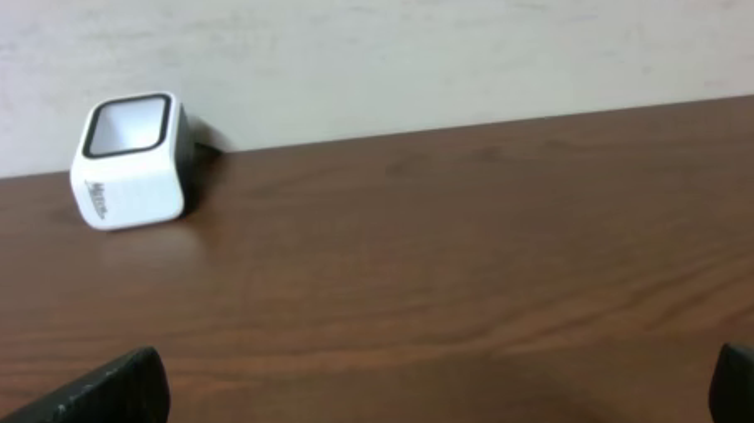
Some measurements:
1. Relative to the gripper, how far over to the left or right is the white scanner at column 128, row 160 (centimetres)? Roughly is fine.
26 cm to the left
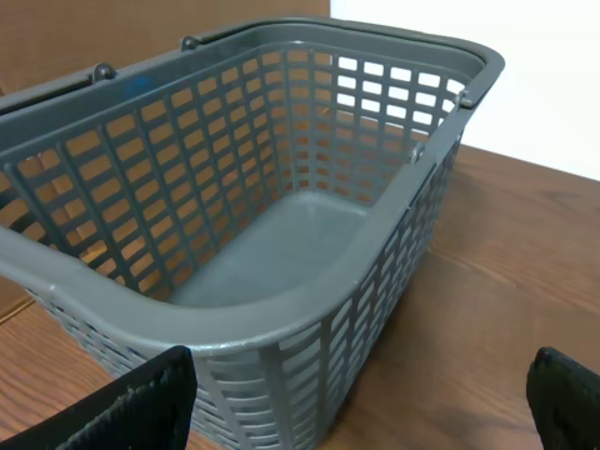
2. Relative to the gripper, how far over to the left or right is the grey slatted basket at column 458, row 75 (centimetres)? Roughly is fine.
10 cm to the right
